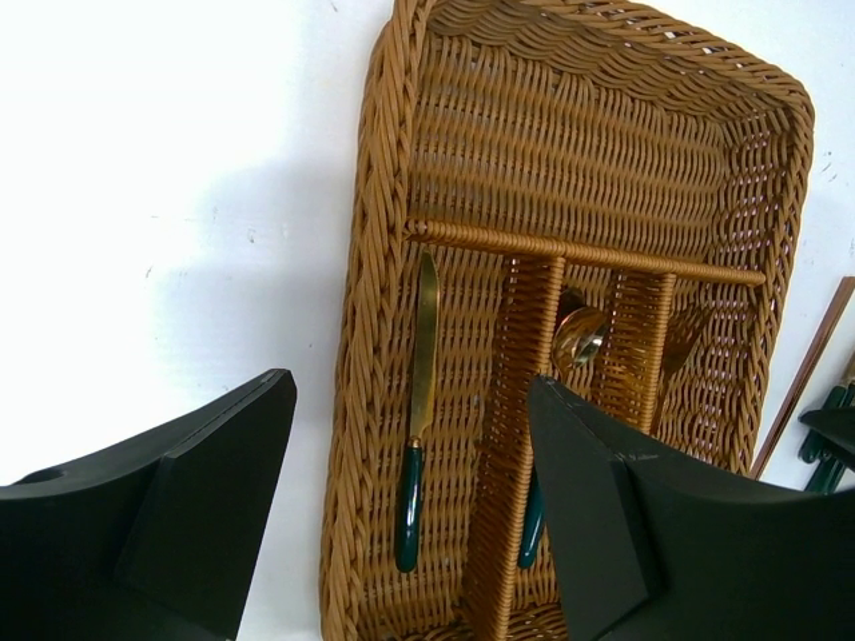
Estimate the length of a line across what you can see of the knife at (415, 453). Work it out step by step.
Physical span ≈ 18.7 cm
Edge pixels: (404, 572), (434, 265)
Span in the image = √((434 - 404)² + (572 - 265)²) = 308 px
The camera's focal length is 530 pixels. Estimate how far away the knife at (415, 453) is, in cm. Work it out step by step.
Distance = focal length × physical span / span in the image = 530 × 18.7 / 308 = 32.2 cm
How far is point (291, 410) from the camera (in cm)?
15.1
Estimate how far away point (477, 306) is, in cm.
32.1
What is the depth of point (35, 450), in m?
0.243
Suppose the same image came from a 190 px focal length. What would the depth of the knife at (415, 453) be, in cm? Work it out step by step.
Distance = focal length × physical span / span in the image = 190 × 18.7 / 308 = 11.5 cm
